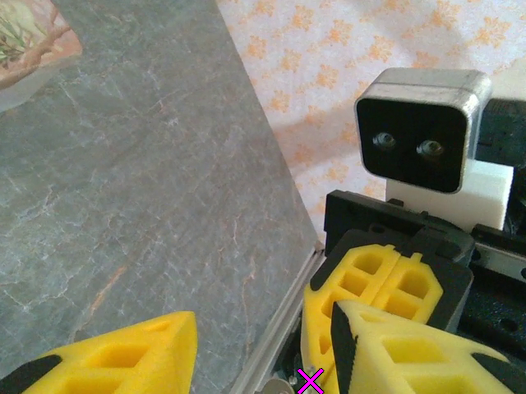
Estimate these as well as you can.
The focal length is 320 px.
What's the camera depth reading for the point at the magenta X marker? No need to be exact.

About 11 centimetres.

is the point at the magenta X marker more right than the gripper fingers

Yep.

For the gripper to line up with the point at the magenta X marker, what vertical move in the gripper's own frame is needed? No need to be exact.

Down by 3 centimetres.

